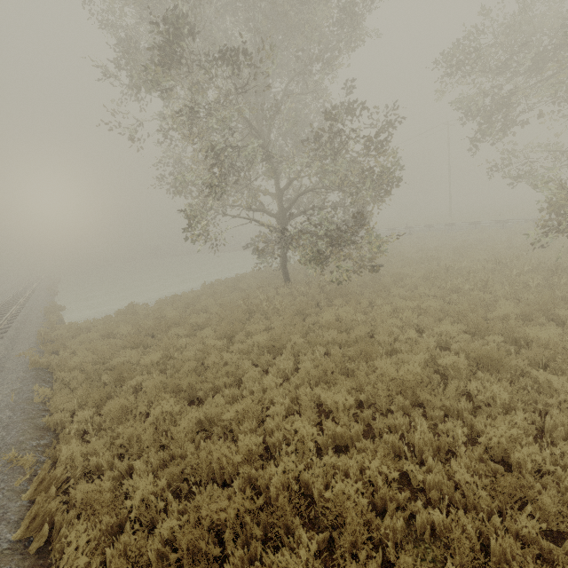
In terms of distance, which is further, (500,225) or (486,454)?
(500,225)

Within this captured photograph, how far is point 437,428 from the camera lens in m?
4.95

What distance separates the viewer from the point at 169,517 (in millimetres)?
4023

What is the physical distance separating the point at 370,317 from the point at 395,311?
0.86 meters

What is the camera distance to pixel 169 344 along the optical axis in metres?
9.76

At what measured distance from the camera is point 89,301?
27.9m

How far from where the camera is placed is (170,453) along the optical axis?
5.24 m

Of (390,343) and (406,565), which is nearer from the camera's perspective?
(406,565)

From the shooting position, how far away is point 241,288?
17109 mm

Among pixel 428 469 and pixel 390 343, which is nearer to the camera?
pixel 428 469

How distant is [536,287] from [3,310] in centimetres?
3395

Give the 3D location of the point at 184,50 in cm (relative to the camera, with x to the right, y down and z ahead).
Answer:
(-309, -724, 879)

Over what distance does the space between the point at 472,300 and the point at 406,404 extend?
5.69 meters

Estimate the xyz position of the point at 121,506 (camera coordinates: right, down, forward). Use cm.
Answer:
(-238, 325, 415)

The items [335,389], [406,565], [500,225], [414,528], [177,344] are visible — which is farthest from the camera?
[500,225]

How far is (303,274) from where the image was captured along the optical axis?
18.9 m

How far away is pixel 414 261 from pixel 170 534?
17.3 meters

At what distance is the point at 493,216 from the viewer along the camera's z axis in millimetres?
32906

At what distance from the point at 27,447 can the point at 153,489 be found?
11.9ft

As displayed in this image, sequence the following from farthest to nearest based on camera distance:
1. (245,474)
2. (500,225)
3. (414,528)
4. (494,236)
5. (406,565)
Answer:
(500,225), (494,236), (245,474), (414,528), (406,565)

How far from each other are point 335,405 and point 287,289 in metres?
9.17
